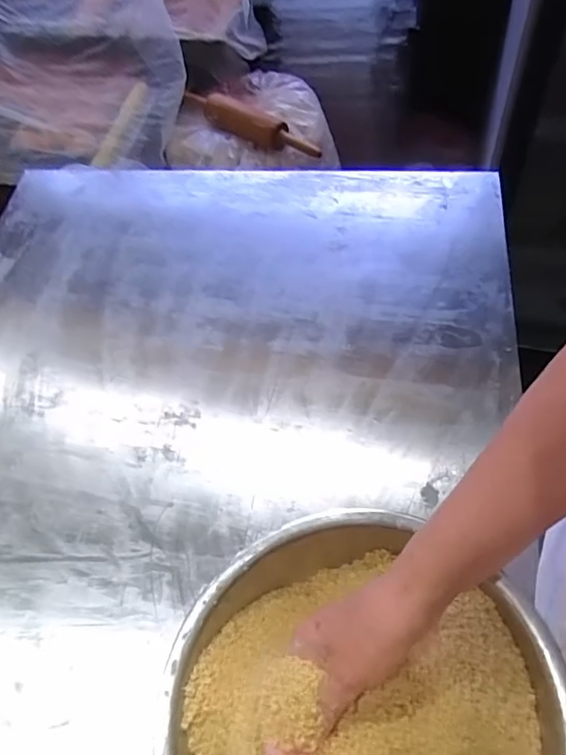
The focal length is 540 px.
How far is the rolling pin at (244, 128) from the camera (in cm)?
102.1
